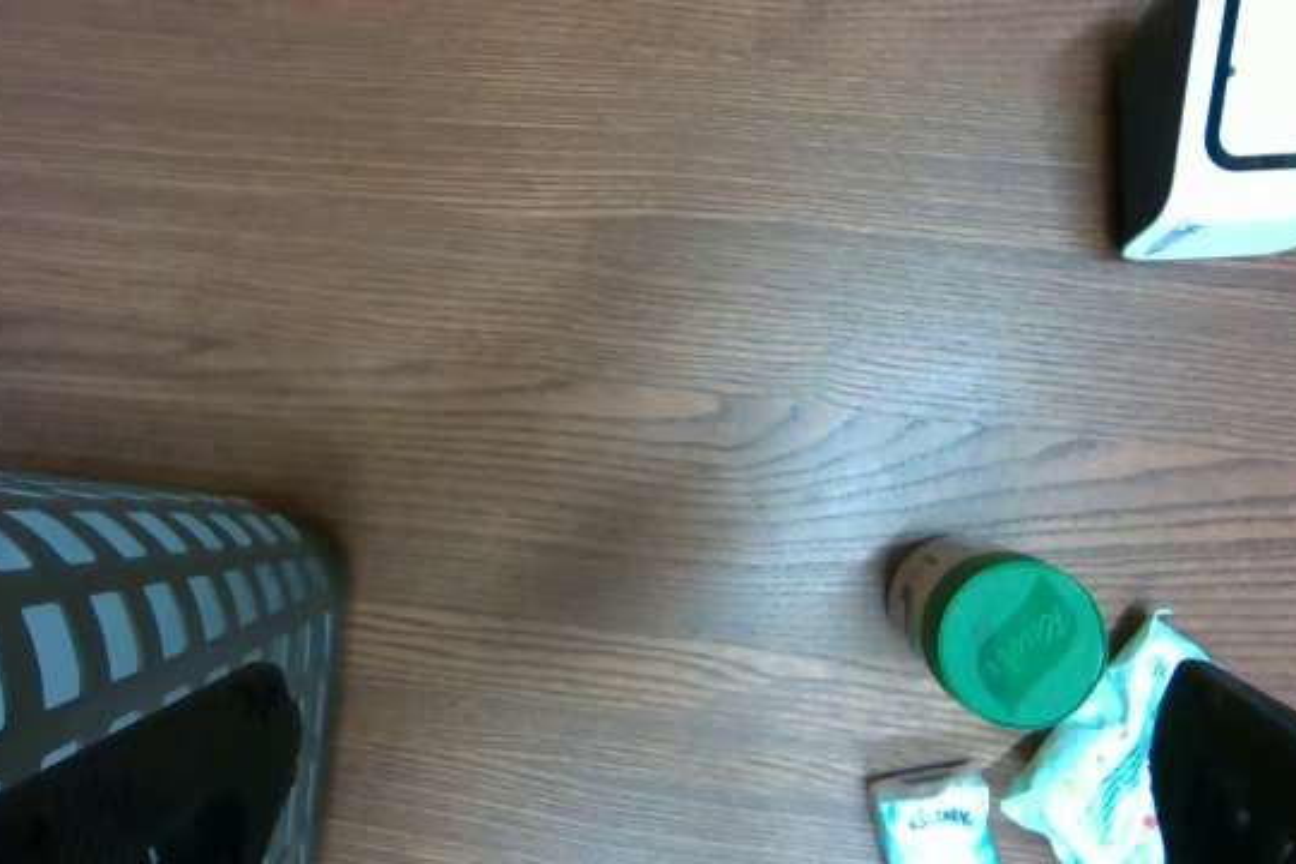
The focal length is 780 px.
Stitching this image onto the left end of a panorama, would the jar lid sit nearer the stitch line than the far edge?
yes
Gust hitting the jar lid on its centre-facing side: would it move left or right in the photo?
right
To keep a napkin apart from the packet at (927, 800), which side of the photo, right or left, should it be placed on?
left
